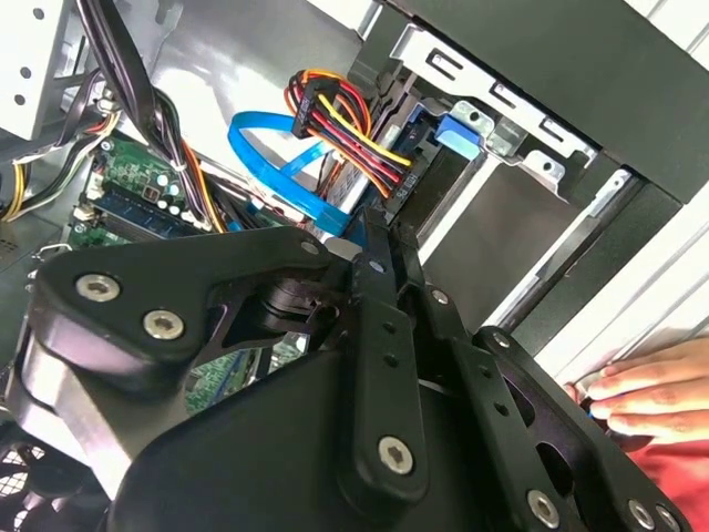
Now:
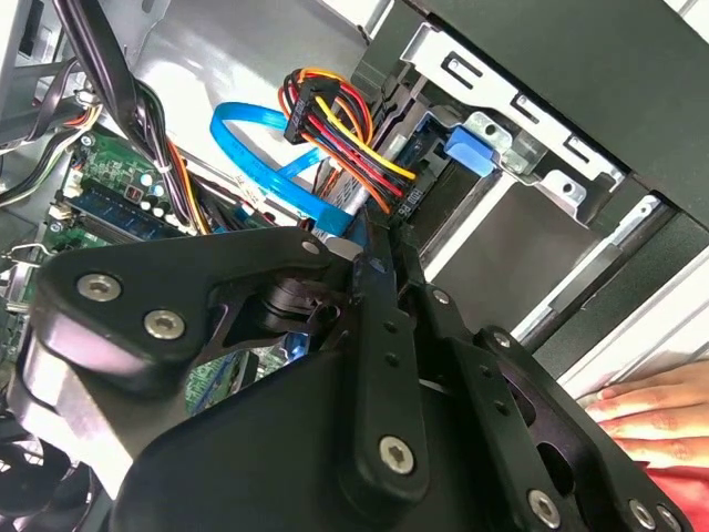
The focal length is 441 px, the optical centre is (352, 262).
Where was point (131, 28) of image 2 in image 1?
[146, 39]
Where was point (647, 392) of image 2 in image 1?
[648, 368]
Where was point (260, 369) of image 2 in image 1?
[274, 357]
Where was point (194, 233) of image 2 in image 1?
[208, 228]
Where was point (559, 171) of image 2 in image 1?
[539, 151]
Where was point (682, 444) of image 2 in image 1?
[682, 418]
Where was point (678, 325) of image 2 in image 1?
[676, 302]
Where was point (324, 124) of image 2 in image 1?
[327, 119]
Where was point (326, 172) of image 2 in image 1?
[330, 165]
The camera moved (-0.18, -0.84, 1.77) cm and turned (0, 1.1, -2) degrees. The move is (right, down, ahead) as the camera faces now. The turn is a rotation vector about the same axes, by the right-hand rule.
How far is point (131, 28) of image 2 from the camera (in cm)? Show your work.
In image 1: (146, 39)
Lens distortion: small
Without the rotation = (146, 39) rotated by (0, -1.1, 2) degrees = (144, 30)
Shift in x = 144 - 131 = 13 px
Pixels from centre = 144 - 352 = -208 px
Depth = (focal length * move right - pixels from centre * move ahead) / shift = (441 * (-0.18) - (-208) * 1.77) / 13 = (-79.38 - (-368.16)) / 13 = 288.78 / 13 = 22.2 cm
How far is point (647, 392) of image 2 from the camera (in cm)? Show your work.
In image 1: (648, 368)
Lens distortion: small
Without the rotation = (648, 368) rotated by (0, -1.1, 2) degrees = (632, 377)
Shift in x = 632 - 647 = -15 px
Pixels from centre = 632 - 352 = 280 px
Depth = (focal length * move right - pixels from centre * move ahead) / shift = (441 * (-0.18) - 280 * 1.77) / (-15) = (-79.38 - 495.6) / (-15) = -574.98 / (-15) = 38.3 cm
